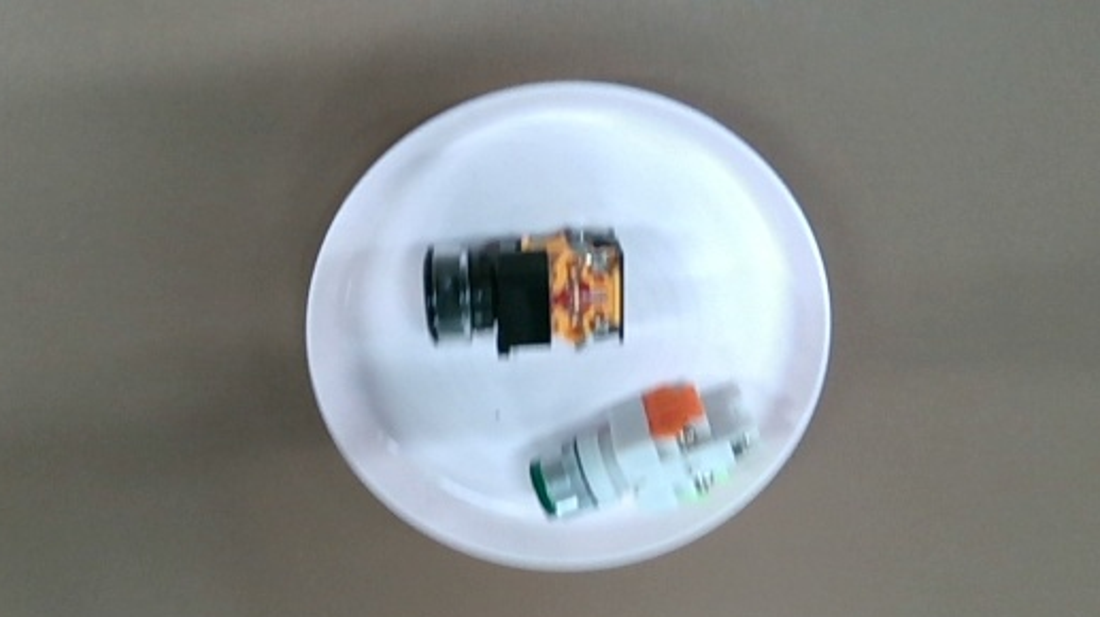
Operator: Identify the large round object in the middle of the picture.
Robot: It is a white plate.
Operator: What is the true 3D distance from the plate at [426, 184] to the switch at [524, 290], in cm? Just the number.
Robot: 5.1
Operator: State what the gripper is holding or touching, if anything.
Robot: Nothing; no gripper is visible.
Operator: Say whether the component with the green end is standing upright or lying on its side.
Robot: It is lying on its side.
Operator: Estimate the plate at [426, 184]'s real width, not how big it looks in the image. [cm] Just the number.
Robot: 18.6
